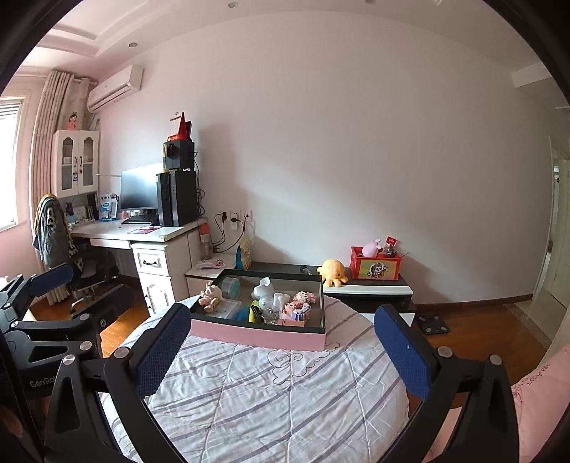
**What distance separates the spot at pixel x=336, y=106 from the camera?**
49.4 inches

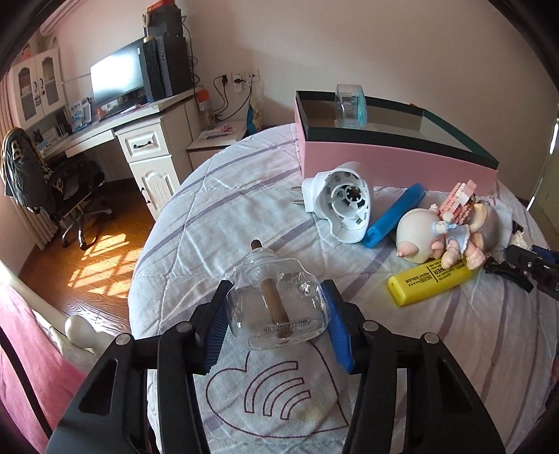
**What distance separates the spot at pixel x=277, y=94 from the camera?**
43.6 inches

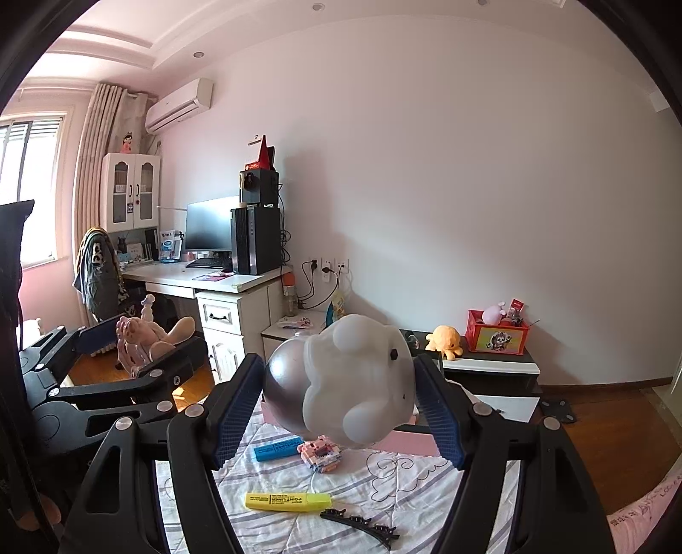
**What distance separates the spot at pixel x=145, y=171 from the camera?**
67.1 inches

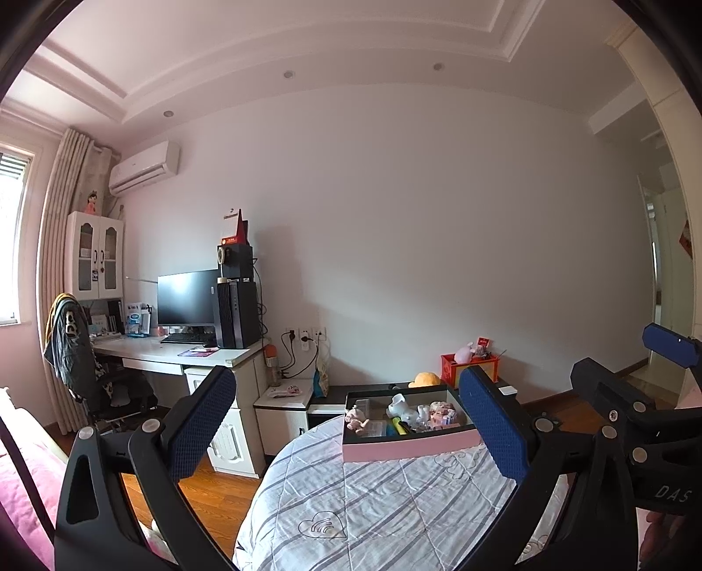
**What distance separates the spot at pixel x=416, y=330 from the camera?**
62.9 inches

